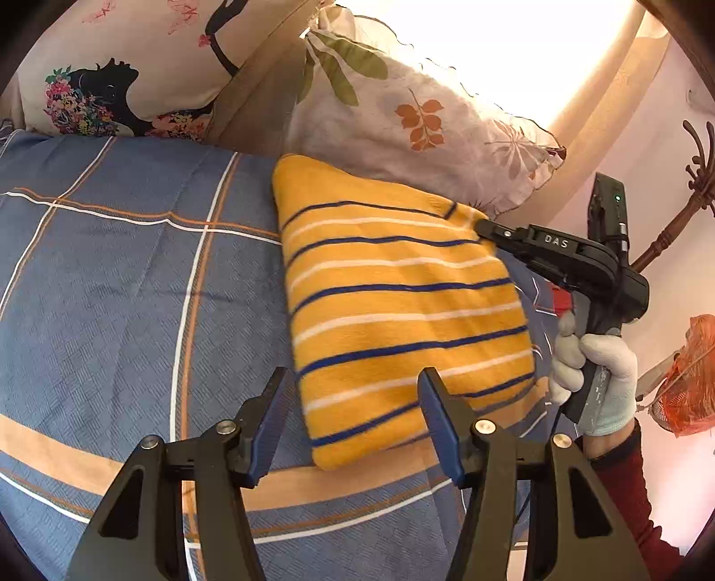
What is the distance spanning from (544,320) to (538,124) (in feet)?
1.295

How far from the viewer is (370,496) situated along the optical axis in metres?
0.153

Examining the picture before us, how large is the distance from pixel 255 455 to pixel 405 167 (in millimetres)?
397

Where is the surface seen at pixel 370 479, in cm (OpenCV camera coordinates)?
(1.0, 12.4, 16.1)

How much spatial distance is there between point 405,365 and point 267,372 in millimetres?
90

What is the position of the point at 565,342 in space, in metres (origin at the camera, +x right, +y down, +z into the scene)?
(0.175, 0.035, 0.179)

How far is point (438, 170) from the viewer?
0.372 metres

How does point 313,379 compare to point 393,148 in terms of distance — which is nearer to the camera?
point 313,379

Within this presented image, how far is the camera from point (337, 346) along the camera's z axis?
0.502 ft

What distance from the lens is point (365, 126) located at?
302 mm

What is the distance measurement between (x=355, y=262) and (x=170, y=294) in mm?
137

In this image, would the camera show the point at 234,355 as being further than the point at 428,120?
No

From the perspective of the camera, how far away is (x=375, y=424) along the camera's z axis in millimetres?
138

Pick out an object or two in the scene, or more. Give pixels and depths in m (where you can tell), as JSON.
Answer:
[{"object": "blue checked bedspread", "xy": [112, 291]}, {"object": "yellow striped sweater", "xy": [402, 313], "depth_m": 0.173}, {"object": "leaf-print pillow", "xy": [416, 130], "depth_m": 0.308}]

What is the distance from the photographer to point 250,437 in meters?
0.072

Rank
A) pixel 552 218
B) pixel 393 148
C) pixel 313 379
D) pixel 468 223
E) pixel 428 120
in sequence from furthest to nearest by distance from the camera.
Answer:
pixel 552 218, pixel 393 148, pixel 428 120, pixel 468 223, pixel 313 379

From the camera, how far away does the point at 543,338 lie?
42.4cm

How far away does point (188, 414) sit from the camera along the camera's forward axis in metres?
0.130
